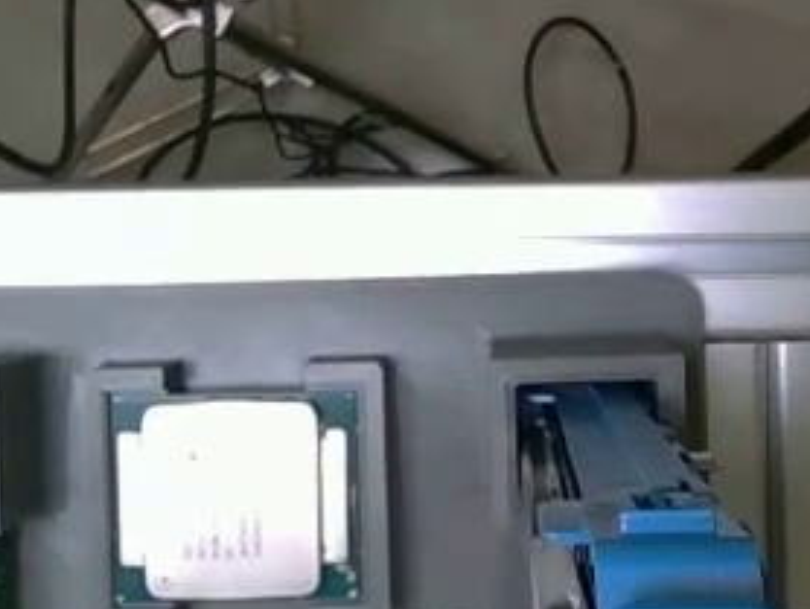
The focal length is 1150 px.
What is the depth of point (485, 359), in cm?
25.9
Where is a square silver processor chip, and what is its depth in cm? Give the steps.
Position in the image: (222, 473)
Opposite edges: (120, 499), (321, 499)
Size in the image = 321 - 120 = 201 px
Physical size ≈ 4.3 cm
Distance = focal length × physical size / size in the image = 1150 × 4.3 / 201 = 24.6 cm
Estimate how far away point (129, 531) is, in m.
0.245
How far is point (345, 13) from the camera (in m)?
1.093
